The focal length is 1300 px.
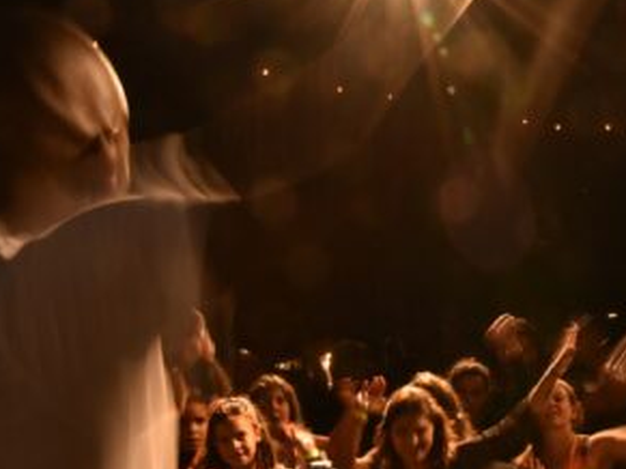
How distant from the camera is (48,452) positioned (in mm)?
1123

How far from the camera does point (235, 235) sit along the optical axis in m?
1.10

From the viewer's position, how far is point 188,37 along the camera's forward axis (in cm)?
1132

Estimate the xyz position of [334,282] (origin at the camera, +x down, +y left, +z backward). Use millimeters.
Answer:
(531, -243, -14362)

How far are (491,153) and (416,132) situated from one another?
1418 mm

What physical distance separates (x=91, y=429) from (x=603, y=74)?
15.3m

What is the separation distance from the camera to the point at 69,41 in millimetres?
1297

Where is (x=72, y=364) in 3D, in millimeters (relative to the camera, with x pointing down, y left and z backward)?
(106, 193, -1092)

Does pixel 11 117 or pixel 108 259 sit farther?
pixel 11 117

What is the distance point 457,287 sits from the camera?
1532 centimetres

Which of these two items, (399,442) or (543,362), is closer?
(399,442)

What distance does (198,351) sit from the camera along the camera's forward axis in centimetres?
129

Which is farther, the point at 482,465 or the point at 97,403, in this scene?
the point at 482,465

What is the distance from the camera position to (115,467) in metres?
1.14

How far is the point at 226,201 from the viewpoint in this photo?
110 cm

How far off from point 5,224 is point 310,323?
1135cm

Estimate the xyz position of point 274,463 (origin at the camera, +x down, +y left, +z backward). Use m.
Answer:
(0.94, 0.15, -5.43)

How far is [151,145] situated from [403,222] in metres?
14.2

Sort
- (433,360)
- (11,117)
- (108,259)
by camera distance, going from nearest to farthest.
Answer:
(108,259) → (11,117) → (433,360)

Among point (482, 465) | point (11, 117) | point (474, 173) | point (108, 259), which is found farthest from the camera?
point (474, 173)

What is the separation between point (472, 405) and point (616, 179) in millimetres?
9825

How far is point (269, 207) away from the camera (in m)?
1.12

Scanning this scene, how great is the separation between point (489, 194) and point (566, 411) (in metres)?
11.3
